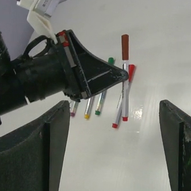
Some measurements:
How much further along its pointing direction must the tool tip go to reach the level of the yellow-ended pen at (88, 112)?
About 7.1 in

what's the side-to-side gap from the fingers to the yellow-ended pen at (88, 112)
Left 2.4 in

